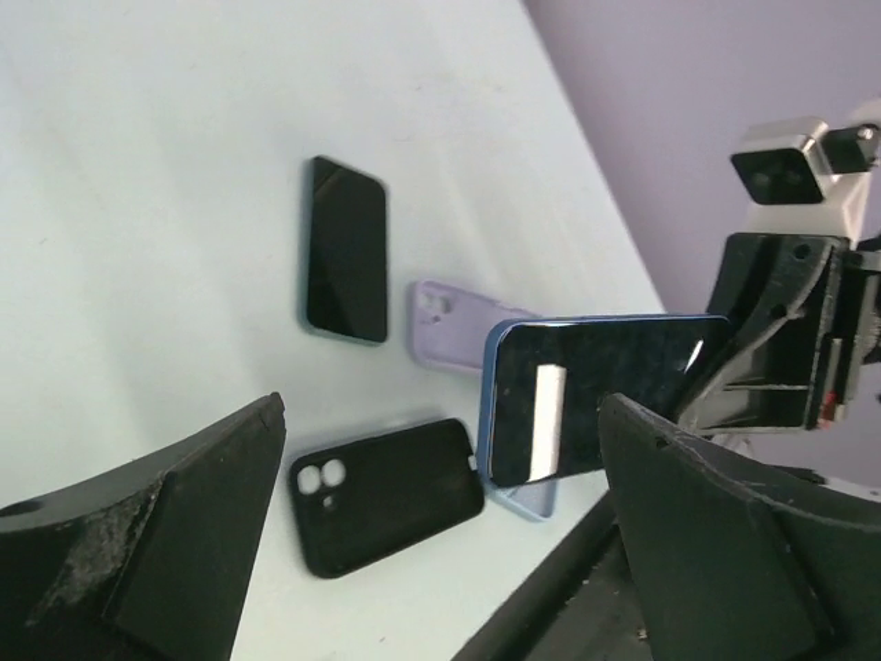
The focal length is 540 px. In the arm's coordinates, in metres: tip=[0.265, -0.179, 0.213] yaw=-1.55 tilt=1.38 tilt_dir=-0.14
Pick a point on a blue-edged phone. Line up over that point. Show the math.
Blue-edged phone: at (552, 371)
Where the gripper would land: (202, 493)
Offset right in the image ≈ 0.080 m
Offset up in the image ≈ 0.034 m
Image right, in the arm's axes = (cos(yaw), sin(yaw)) = (cos(-1.55), sin(-1.55)) = (0.021, -1.000)
Image up, in the arm's axes = (-sin(yaw), cos(yaw)) = (1.000, 0.021)
Move = offset right · image right + offset up · image up = 0.080 · (0.021, -1.000) + 0.034 · (1.000, 0.021) = (0.036, -0.079) m
Goal = tip + move = (0.265, -0.179) + (0.036, -0.079) = (0.301, -0.258) m
Length of the move = √(0.036² + (-0.079)²) = 0.087 m
Lined up already (within 0.02 m)? 0.087 ≥ 0.02, so no
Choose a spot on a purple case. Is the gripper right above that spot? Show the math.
Purple case: at (454, 320)
Where the gripper would land: (202, 493)
Offset right in the image ≈ 0.179 m
Offset up in the image ≈ 0.160 m
Image right, in the arm's axes = (cos(yaw), sin(yaw)) = (cos(-1.55), sin(-1.55)) = (0.021, -1.000)
Image up, in the arm's axes = (-sin(yaw), cos(yaw)) = (1.000, 0.021)
Move = offset right · image right + offset up · image up = 0.179 · (0.021, -1.000) + 0.160 · (1.000, 0.021) = (0.164, -0.176) m
Goal = tip + move = (0.265, -0.179) + (0.164, -0.176) = (0.429, -0.355) m
Length of the move = √(0.164² + (-0.176)²) = 0.241 m
Lined up (within 0.02 m)? 0.241 ≥ 0.02, so no
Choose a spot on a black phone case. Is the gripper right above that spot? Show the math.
Black phone case: at (410, 485)
Where the gripper would land: (202, 493)
Offset right in the image ≈ 0.139 m
Offset up in the image ≈ 0.019 m
Image right, in the arm's axes = (cos(yaw), sin(yaw)) = (cos(-1.55), sin(-1.55)) = (0.021, -1.000)
Image up, in the arm's axes = (-sin(yaw), cos(yaw)) = (1.000, 0.021)
Move = offset right · image right + offset up · image up = 0.139 · (0.021, -1.000) + 0.019 · (1.000, 0.021) = (0.022, -0.139) m
Goal = tip + move = (0.265, -0.179) + (0.022, -0.139) = (0.287, -0.318) m
Length of the move = √(0.022² + (-0.139)²) = 0.141 m
Lined up (within 0.02 m)? 0.141 ≥ 0.02, so no
